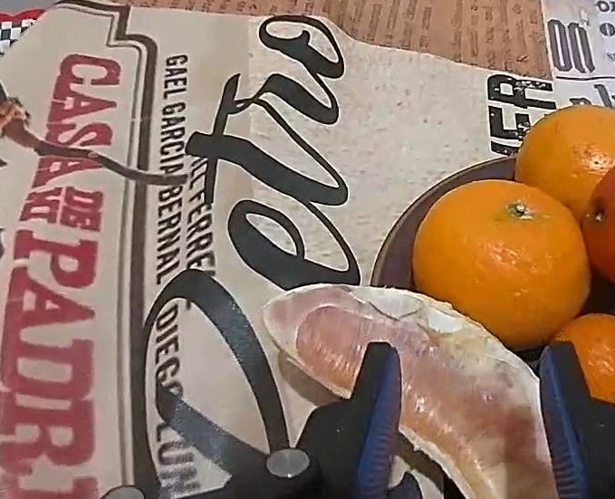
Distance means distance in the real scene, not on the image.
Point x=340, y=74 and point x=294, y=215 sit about 10.0 centimeters from each other.
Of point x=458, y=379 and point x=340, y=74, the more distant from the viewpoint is point x=340, y=74.
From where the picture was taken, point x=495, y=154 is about 26.3 centimeters away.
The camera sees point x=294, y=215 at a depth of 22.9 centimeters.
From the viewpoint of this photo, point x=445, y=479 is 16.1 centimeters away.
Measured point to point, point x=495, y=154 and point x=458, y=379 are 15.0 centimeters apart.
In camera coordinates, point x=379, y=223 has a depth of 23.4 centimeters.
